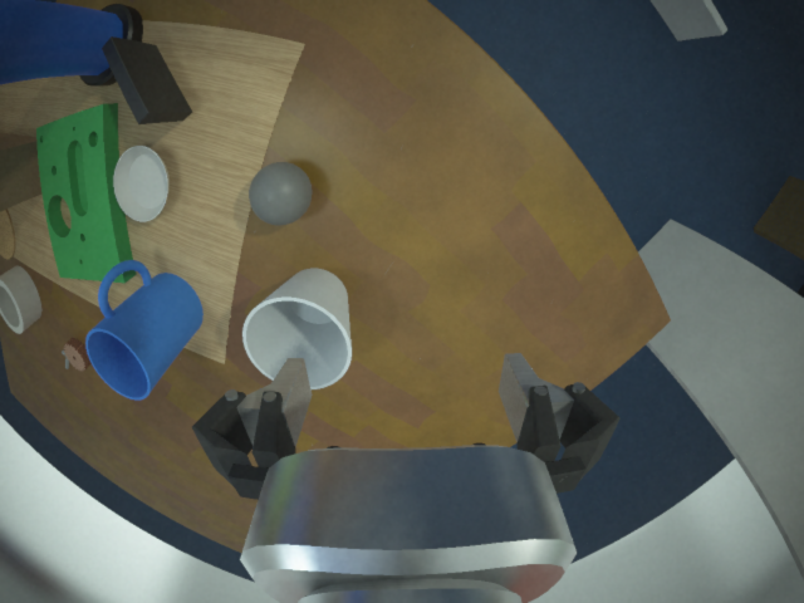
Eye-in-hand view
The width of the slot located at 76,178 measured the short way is 3.0 cm.
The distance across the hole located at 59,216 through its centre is 5.3 cm.
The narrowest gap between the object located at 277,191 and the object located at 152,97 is 9.7 cm.
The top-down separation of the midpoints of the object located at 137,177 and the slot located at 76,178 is 9.9 cm.
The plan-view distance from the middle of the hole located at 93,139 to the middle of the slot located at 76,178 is 5.3 cm.
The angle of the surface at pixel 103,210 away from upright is 88°.
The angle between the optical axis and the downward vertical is 28°.
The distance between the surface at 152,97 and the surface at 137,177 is 10.6 cm.
